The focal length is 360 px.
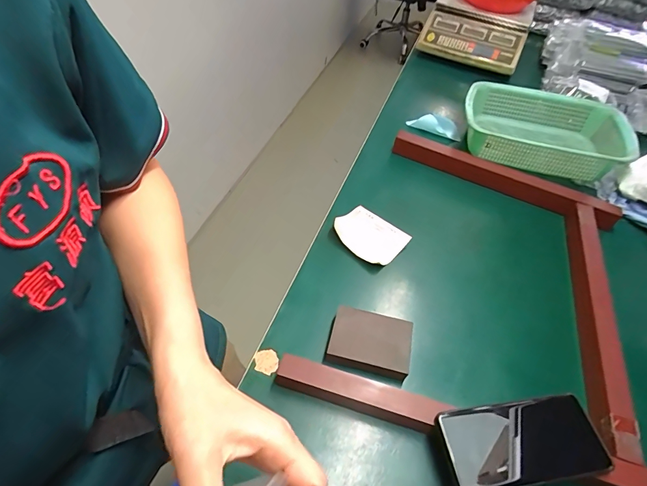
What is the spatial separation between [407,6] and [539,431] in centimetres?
244.3

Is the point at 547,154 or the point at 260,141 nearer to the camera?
the point at 547,154

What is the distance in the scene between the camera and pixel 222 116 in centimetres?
171.8

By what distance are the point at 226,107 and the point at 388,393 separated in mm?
1618

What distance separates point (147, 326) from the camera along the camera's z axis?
250 mm

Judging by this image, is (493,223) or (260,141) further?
(260,141)

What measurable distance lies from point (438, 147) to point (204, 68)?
1.378 m

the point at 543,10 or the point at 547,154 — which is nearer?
the point at 547,154

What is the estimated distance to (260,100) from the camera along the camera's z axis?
163.3cm

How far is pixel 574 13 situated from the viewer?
1.032m

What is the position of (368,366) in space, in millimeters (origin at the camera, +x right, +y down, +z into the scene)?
(53, 148, 437)

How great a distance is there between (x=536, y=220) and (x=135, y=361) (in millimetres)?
656

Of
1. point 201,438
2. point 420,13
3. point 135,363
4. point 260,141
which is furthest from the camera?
point 420,13

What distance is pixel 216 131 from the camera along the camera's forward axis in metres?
1.735

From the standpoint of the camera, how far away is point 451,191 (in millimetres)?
699

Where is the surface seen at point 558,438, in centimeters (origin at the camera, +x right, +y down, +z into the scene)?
(24.6, 20.5, 38.2)

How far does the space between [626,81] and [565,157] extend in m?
0.369

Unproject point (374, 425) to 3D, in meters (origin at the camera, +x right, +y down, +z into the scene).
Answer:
(0.058, 0.206, 0.411)

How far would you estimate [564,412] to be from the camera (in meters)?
0.390

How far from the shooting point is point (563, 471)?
369mm

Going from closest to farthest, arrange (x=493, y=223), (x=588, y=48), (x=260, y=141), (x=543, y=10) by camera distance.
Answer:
1. (x=493, y=223)
2. (x=588, y=48)
3. (x=543, y=10)
4. (x=260, y=141)

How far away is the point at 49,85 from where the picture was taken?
165mm

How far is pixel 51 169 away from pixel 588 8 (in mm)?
1346
